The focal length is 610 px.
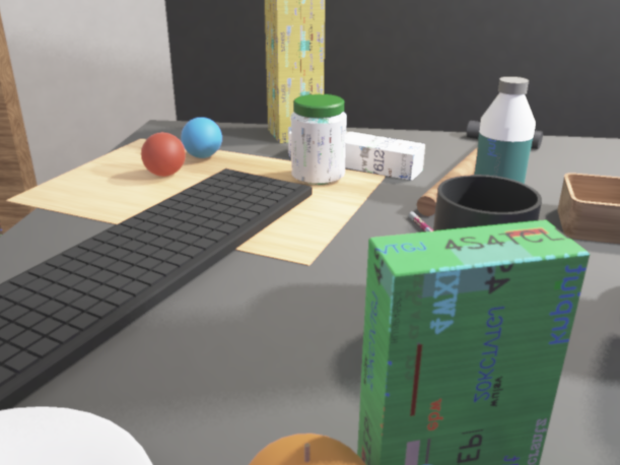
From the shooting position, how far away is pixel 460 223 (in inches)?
17.95

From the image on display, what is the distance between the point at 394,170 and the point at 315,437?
0.54 meters

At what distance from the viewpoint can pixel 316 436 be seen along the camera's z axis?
0.31 metres

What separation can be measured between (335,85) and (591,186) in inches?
22.35

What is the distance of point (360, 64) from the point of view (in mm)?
1119

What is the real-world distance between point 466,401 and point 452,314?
55mm

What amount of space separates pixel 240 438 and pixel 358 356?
117 mm

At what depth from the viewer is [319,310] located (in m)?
0.52

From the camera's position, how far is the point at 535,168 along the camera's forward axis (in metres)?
0.84

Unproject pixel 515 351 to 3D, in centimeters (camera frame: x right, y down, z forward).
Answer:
(9.9, 5.7, 29.1)

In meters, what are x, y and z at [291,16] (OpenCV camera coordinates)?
(-0.026, -0.304, 0.853)

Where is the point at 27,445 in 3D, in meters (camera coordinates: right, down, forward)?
(-0.173, 0.130, 0.371)

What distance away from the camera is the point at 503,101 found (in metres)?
0.66

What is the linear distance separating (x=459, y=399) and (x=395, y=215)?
41.5 cm

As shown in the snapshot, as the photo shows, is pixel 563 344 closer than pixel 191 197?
Yes

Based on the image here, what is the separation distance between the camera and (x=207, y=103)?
3.900ft

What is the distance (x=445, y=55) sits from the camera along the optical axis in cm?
109.4

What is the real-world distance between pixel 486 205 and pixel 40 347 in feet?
1.23

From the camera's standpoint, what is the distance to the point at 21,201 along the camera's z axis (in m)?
0.73
